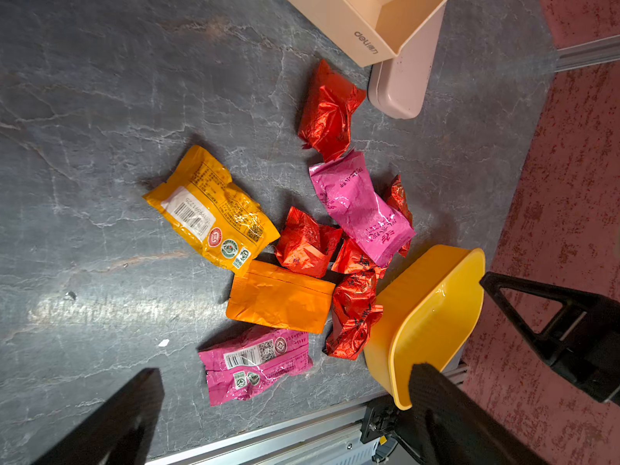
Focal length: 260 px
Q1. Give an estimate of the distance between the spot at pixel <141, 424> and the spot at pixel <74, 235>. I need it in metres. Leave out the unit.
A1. 0.149

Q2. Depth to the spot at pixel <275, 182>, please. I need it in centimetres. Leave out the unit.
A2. 25.4

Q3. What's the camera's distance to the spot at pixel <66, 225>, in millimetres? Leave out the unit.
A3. 160

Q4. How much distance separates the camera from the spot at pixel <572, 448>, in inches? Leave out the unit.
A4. 22.7

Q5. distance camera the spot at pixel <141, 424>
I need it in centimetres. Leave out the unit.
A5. 7.8

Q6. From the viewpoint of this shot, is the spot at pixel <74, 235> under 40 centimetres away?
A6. Yes

